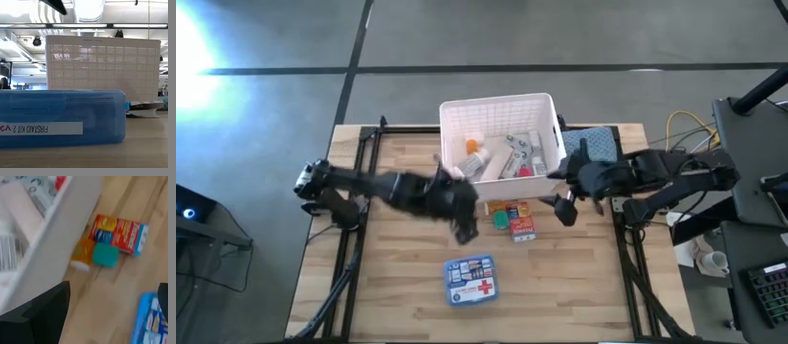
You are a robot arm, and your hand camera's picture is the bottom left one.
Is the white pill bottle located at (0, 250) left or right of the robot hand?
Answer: left
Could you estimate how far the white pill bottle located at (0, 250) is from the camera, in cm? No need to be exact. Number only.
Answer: 28
